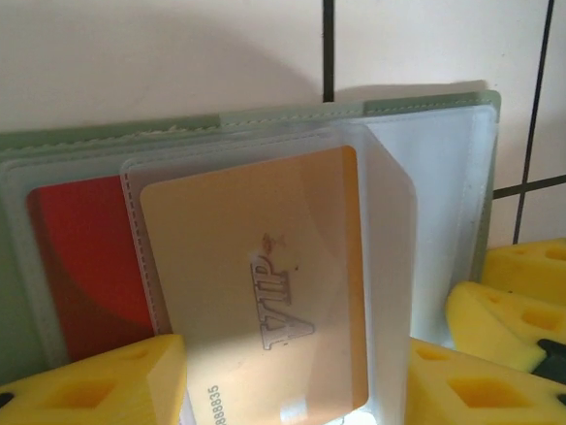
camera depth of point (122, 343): 90 mm
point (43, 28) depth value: 72 mm
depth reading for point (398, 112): 118 mm
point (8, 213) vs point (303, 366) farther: point (303, 366)
